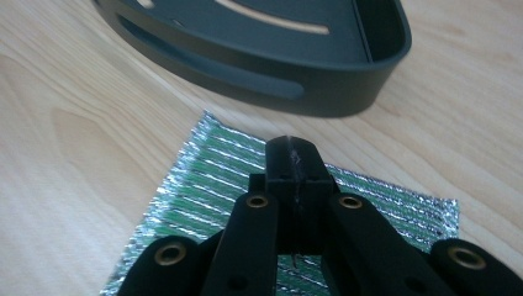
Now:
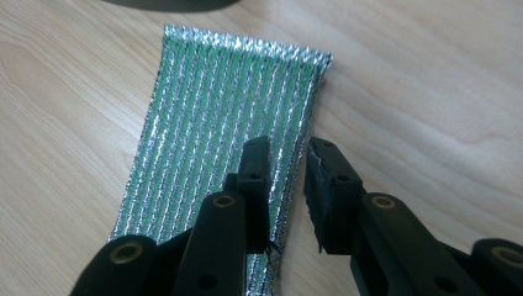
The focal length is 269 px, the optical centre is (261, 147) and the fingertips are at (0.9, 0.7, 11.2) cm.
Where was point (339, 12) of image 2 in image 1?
[460, 139]
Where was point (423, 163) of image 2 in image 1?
out of view
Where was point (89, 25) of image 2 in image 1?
[186, 110]
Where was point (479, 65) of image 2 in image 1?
out of view
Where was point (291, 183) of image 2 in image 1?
out of view
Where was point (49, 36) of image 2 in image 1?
[133, 114]
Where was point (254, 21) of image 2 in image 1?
[378, 135]
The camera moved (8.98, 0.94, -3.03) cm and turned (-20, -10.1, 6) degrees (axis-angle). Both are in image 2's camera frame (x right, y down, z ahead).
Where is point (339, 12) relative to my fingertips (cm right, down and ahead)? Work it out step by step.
Match in image 1: (460, 139)
Lens distortion: small
Without the rotation = (460, 139) rotated by (20, 10.1, -6) degrees = (565, -2)
Parallax in x = 565 − 339 = 226 px
Pixels from centre = 565 − 261 = 304 px
Depth = (focal length × move right − pixels from centre × move ahead) / parallax = (269 × 8.98 − 304 × (-3.03)) / 226 = (2415.62 − (-921.12)) / 226 = 3336.74 / 226 = 14.8 cm
Right of the camera = (x − centre x) × depth / focal length = (339 − 261) × 14.8 / 269 = 4.3 cm
Down from the camera = (y − centre y) × depth / focal length = (12 − 147) × 14.8 / 269 = -7.4 cm
Offset = (right, down, depth) − fingertips = (4.3, -7.4, 14.8) − (0.9, 0.7, 11.2) = (3.4, -8.1, 3.6) cm
Between the fingers? no
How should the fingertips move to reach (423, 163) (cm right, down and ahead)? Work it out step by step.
Match in image 1: out of view, so can't triangulate
Estimated depth ≈ 13.4 cm
Right of the camera = (x − centre x) × depth / focal length = (423 − 261) × 13.4 / 269 = 8.1 cm
Down from the camera = (y − centre y) × depth / focal length = (163 − 147) × 13.4 / 269 = 0.8 cm
Offset = (right, down, depth) − fingertips = (8.1, 0.8, 13.4) − (0.9, 0.7, 11.2) = (7.2, 0.1, 2.2) cm
Between the fingers? no
